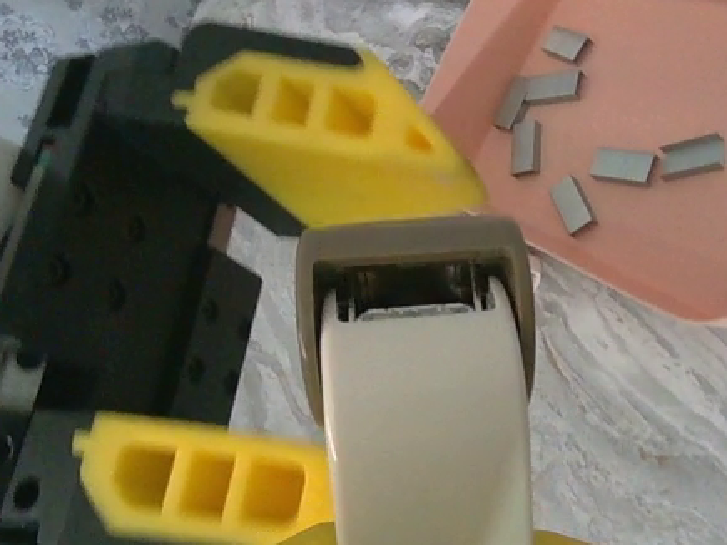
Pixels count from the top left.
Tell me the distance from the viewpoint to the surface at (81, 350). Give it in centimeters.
roughly 14.5 cm
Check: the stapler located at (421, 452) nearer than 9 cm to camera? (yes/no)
yes
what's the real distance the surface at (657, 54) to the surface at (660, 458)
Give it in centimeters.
roughly 17.0 cm
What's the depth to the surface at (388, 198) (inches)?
roughly 5.9 in
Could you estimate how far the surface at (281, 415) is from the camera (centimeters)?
roughly 39.9 cm
